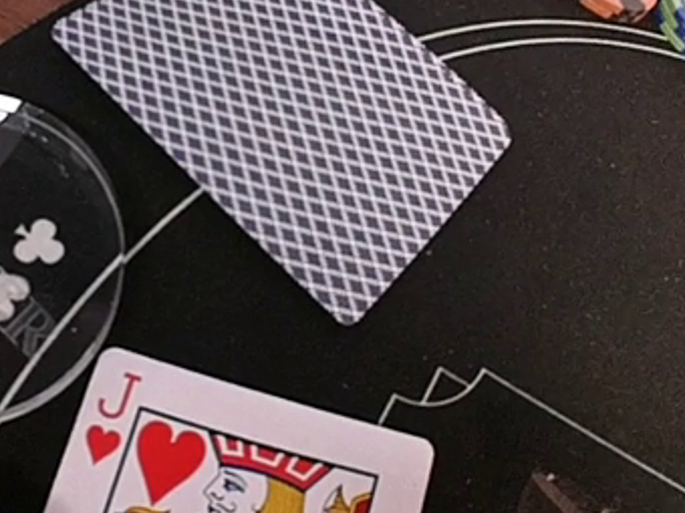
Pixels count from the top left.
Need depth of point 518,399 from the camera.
That's 0.132 m.
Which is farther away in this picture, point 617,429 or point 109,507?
I think point 617,429.
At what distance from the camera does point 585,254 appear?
Point 585,254 sits about 0.150 m away.
